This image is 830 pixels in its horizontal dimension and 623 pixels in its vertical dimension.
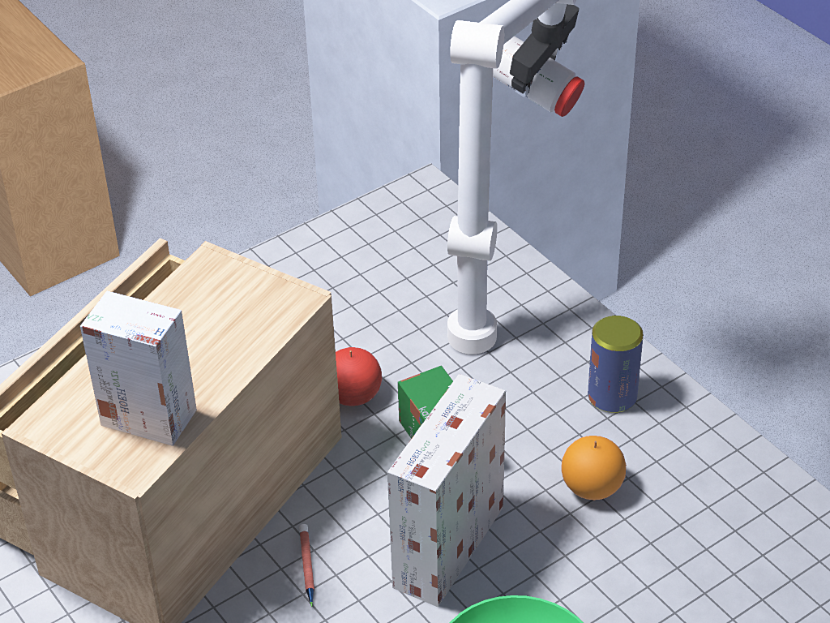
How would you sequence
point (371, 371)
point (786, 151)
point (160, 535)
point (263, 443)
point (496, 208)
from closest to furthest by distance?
point (160, 535) < point (263, 443) < point (371, 371) < point (496, 208) < point (786, 151)

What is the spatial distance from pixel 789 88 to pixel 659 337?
0.967m

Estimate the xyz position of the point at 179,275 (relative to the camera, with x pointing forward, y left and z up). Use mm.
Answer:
(2121, 290, 44)

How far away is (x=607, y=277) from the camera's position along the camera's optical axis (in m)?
3.637

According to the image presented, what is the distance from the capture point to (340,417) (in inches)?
87.94

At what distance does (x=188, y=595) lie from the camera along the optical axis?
203.7 cm

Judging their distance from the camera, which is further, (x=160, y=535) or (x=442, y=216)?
(x=442, y=216)

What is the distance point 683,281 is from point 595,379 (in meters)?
1.503

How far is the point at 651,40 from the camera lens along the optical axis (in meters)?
4.381

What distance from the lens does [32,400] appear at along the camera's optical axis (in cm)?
203.8

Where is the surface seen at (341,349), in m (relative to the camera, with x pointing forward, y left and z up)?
(2.290, 0.097, -0.050)

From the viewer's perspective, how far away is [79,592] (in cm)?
207.1

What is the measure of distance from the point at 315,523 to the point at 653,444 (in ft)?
1.484

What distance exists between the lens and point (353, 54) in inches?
126.23

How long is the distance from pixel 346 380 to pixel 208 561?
328mm

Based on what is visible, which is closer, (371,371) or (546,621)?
(546,621)

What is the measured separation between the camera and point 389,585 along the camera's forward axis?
2081mm
